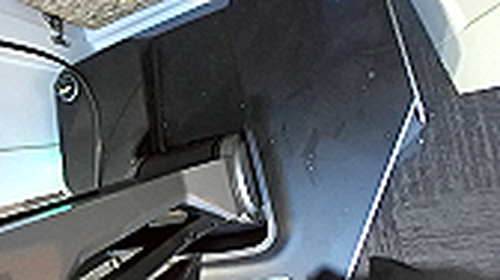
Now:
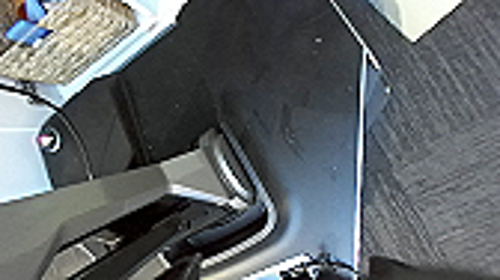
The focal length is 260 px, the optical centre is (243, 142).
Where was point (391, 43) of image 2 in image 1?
[435, 84]
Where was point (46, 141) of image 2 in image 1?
[63, 89]
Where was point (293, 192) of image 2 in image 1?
[298, 217]
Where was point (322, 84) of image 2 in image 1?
[361, 122]
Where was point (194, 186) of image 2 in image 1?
[209, 198]
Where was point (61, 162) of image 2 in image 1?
[73, 114]
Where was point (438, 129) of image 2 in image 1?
[452, 184]
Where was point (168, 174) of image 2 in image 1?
[187, 183]
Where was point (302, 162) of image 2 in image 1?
[315, 192]
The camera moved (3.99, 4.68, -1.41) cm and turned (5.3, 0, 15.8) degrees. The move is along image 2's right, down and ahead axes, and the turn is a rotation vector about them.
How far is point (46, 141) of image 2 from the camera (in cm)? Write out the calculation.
Match in image 1: (63, 89)
Lens distortion: small
With the camera's turn undone = (63, 89) rotated by (-5.3, 0, -15.8) degrees = (60, 164)
Parallax in y = 164 - 141 = 23 px
Pixels from centre = 164 - 142 = 22 px
Depth = (focal length * move down - pixels from centre * move ahead) / parallax = (260 * 4.68 - 22 * (-1.41)) / 23 = (1216.8 - (-31.02)) / 23 = 1247.82 / 23 = 54.3 cm
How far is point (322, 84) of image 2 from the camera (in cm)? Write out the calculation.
Match in image 1: (361, 122)
Lens distortion: small
With the camera's turn undone = (361, 122) rotated by (-5.3, 0, -15.8) degrees = (353, 115)
Parallax in x = 353 - 322 = 31 px
Pixels from centre = 353 - 243 = 110 px
Depth = (focal length * move right - pixels from centre * move ahead) / parallax = (260 * 3.99 - 110 * (-1.41)) / 31 = (1037.4 - (-155.1)) / 31 = 1192.5 / 31 = 38.5 cm
